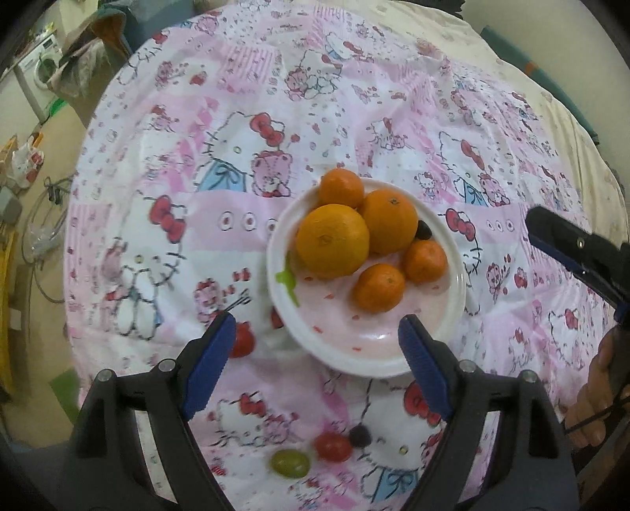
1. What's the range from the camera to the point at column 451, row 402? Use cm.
5.5 centimetres
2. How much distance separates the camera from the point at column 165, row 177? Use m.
0.203 metres
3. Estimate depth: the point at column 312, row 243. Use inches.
7.6 inches
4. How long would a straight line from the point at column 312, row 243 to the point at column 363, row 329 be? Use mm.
93 millimetres
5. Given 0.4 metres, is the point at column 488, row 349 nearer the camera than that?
yes
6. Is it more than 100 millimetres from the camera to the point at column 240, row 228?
yes
